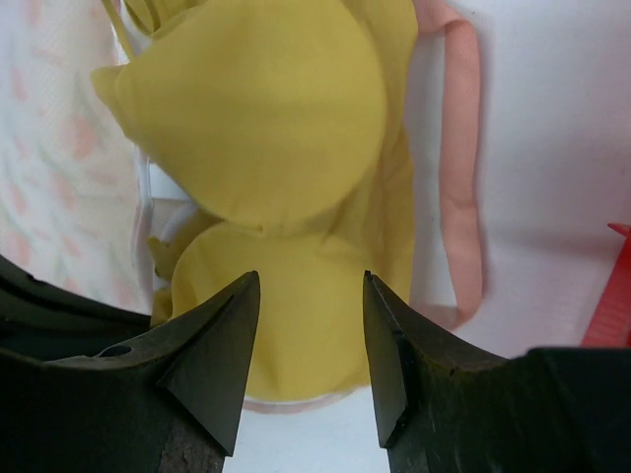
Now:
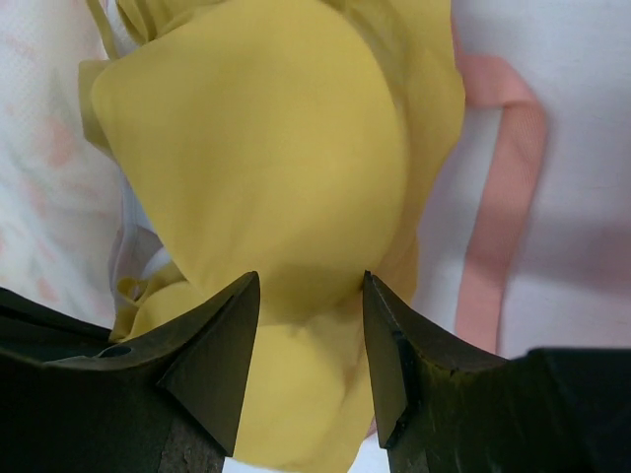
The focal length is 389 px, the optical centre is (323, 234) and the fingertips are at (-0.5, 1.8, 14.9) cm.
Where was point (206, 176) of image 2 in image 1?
[219, 151]
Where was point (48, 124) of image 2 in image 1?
[72, 122]
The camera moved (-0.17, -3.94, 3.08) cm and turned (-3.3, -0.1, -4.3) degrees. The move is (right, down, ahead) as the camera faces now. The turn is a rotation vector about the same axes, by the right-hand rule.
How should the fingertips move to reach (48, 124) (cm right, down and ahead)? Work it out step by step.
In image 1: (72, 122)
Lens distortion: small
Corrected for the turn = (72, 122) rotated by (3.3, 0.1, 4.3) degrees = (78, 78)
Parallax in y = 78 - 124 = -46 px
Pixels from centre = 78 - 234 = -156 px
Depth = (focal length * move down - pixels from centre * move ahead) / parallax = (389 * (-3.94) - (-156) * 3.08) / (-46) = (-1532.66 - (-480.48)) / (-46) = -1052.18 / (-46) = 22.9 cm
Right of the camera ≈ -16.5 cm
Down from the camera ≈ -6.5 cm
From the fingertips = (right, down, depth) - fingertips = (-16.5, -6.5, 22.9) - (-0.5, 1.8, 14.9) = (-16.0, -8.3, 8.0) cm
If I closed now, would that point be between the fingertips? no
